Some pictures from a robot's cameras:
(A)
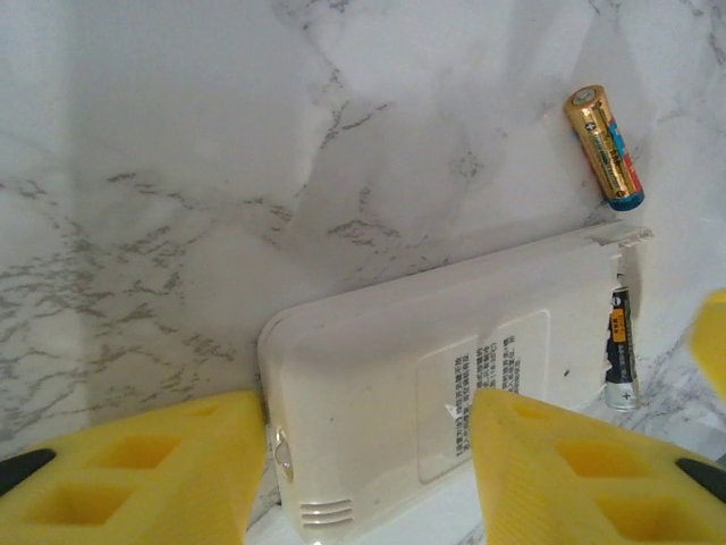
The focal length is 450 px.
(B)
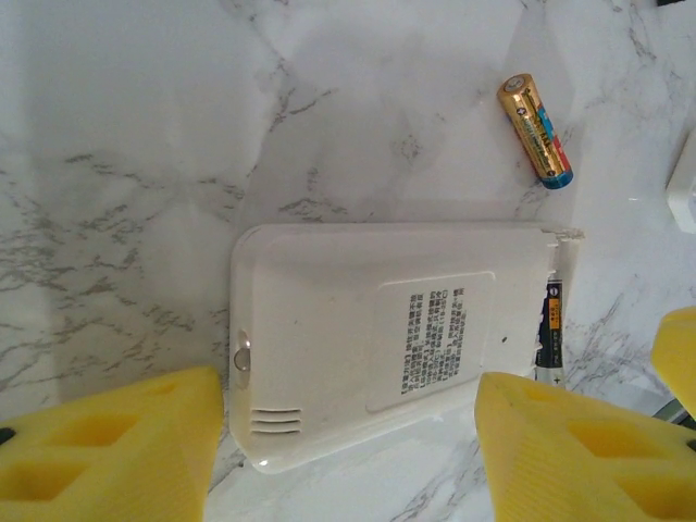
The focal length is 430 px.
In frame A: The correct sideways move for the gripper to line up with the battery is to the right.
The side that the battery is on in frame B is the right.
